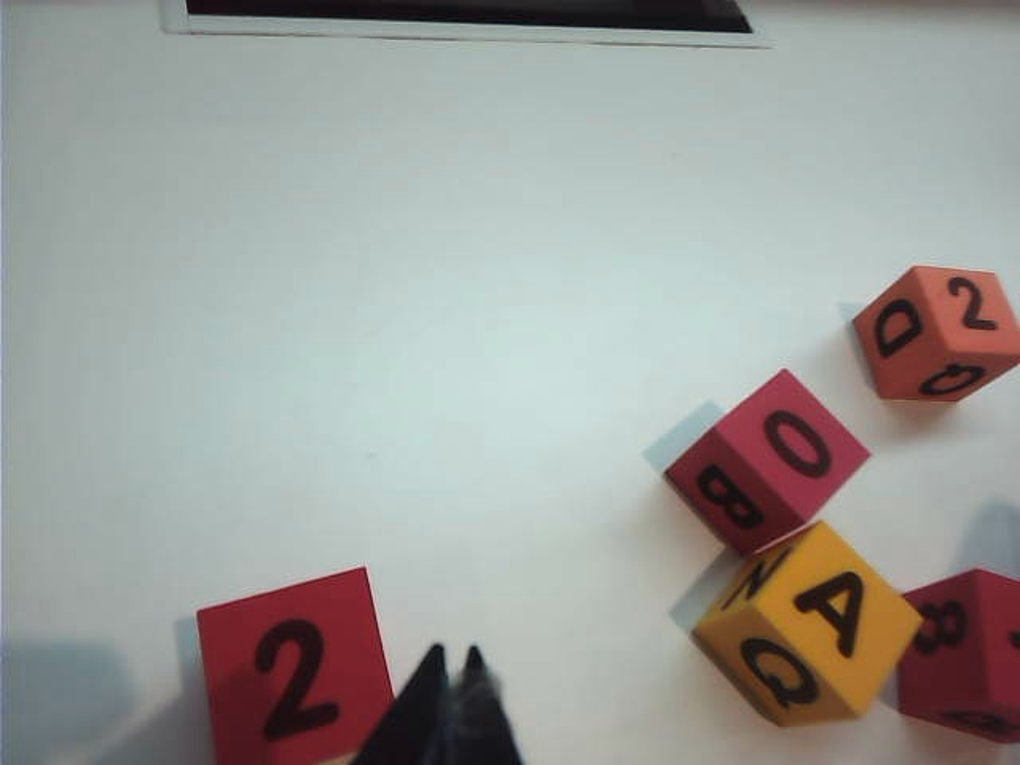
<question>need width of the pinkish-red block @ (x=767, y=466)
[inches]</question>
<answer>3</answer>
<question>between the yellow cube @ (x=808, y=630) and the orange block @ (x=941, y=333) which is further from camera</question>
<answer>orange block</answer>
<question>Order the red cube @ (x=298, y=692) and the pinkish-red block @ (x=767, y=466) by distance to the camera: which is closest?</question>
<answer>red cube</answer>
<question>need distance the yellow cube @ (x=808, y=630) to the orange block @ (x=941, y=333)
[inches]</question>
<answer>7</answer>
